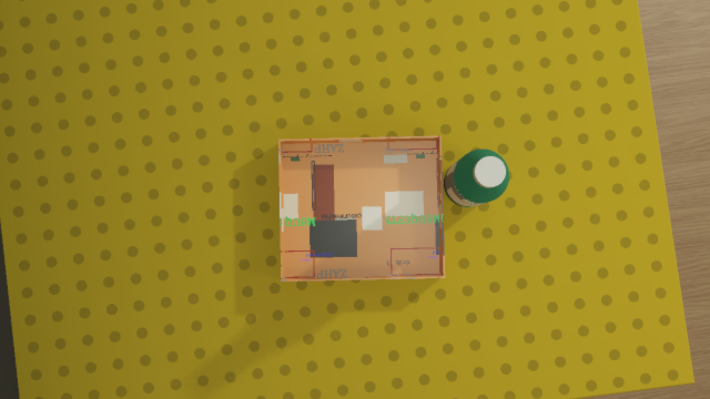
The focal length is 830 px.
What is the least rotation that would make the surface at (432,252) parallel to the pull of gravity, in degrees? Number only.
90
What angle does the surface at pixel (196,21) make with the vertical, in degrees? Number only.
90
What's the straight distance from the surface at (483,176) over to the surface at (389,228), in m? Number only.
0.188
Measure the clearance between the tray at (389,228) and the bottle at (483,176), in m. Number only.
0.004
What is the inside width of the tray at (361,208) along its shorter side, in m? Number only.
0.157
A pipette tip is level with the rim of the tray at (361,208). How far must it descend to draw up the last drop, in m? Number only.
0.028
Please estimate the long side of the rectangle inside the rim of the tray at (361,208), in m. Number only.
0.181
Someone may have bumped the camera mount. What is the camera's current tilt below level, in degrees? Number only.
87
